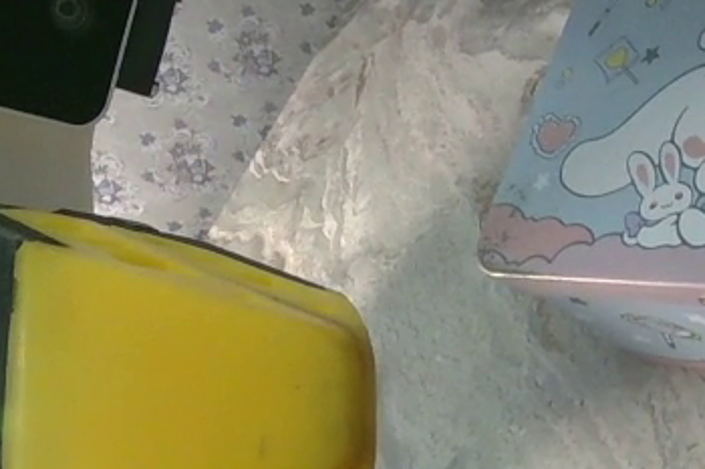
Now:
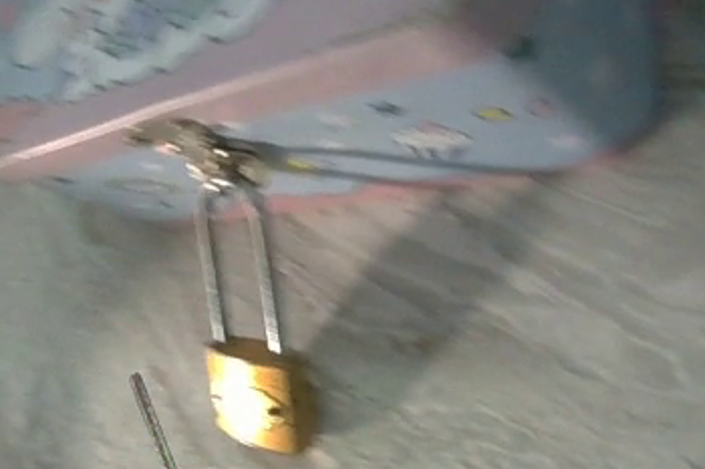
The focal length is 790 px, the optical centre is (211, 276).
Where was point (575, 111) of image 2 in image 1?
out of view
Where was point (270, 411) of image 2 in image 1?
out of view
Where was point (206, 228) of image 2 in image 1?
[700, 374]
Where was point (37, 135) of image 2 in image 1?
[589, 266]
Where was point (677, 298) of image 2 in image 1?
out of view
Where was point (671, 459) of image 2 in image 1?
out of view
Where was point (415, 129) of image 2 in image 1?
out of view
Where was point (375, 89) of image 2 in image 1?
out of view
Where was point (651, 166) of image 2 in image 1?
out of view
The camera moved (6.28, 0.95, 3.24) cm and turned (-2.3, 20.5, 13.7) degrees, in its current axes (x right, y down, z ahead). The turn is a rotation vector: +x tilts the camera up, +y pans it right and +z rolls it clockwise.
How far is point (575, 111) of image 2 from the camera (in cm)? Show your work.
Match in image 1: out of view, so can't triangulate
Estimated depth ~ 14.7 cm
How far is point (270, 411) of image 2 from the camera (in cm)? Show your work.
Match in image 1: out of view, so can't triangulate
Estimated depth ~ 20.2 cm
